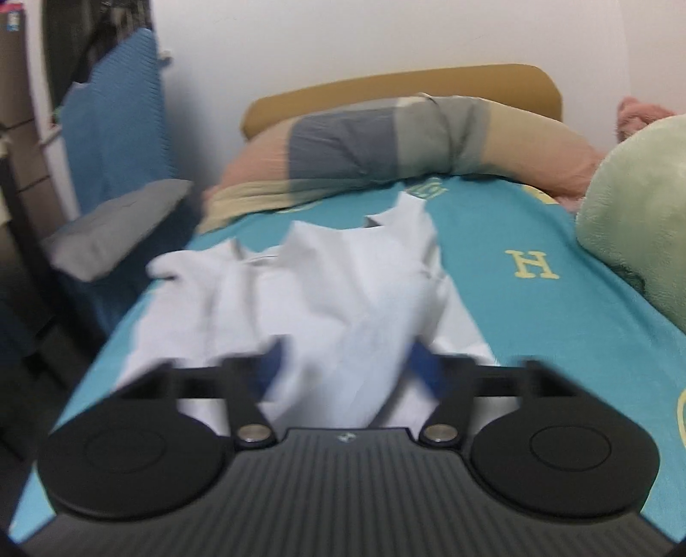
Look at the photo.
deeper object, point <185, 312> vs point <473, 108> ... point <473, 108>
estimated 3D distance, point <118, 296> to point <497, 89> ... 98.1 cm
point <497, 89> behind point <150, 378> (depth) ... 54.6 cm
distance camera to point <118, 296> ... 55.6 cm
